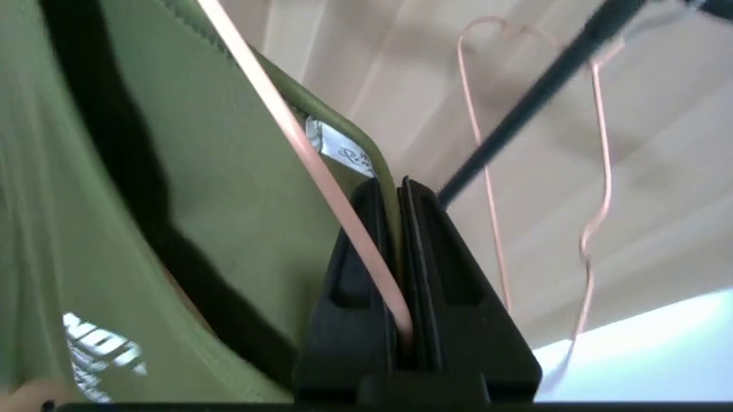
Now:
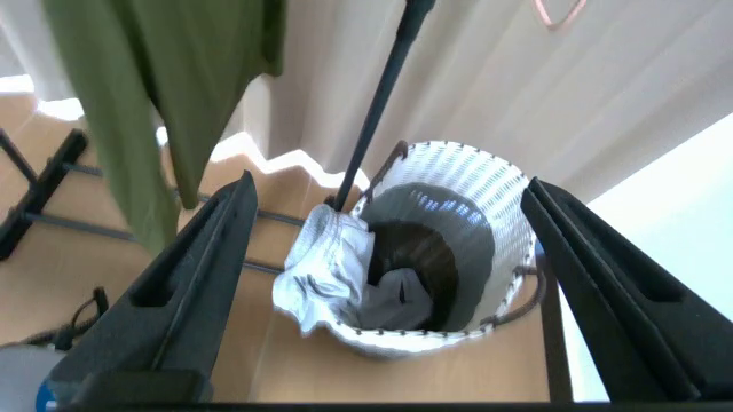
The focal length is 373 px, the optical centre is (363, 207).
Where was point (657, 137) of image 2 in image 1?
[628, 297]
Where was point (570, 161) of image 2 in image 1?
[547, 299]
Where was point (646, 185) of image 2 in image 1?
[616, 337]
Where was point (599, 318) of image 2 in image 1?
on the gripper
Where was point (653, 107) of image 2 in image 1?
[625, 271]
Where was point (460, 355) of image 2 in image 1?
out of view
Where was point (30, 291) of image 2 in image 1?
out of view
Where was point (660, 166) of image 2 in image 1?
[629, 322]
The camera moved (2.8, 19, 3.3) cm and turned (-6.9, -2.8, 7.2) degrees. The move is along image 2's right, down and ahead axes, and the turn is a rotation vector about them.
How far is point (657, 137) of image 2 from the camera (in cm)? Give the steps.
Same point in image 1: (628, 297)
Lens distortion: small
Corrected for the turn = (628, 297) rotated by (6.9, 2.8, -7.2) degrees = (658, 218)
Shift in y = 218 − 137 = 81 px
Pixels from centre = 218 − 207 = 11 px
Depth = (focal length × move down − pixels from centre × move ahead) ÷ shift = (373 × 19 − 11 × 3.3) ÷ 81 = (7087 − 36.3) ÷ 81 = 7050.7 ÷ 81 = 87.0 cm
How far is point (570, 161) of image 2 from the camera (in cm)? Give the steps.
Same point in image 1: (547, 299)
Lens distortion: small
Corrected for the turn = (547, 299) rotated by (6.9, 2.8, -7.2) degrees = (574, 230)
Shift in y = 230 − 161 = 69 px
Pixels from centre = 230 − 207 = 23 px
Depth = (focal length × move down − pixels from centre × move ahead) ÷ shift = (373 × 19 − 23 × 3.3) ÷ 69 = (7087 − 75.9) ÷ 69 = 7011.1 ÷ 69 = 101.6 cm
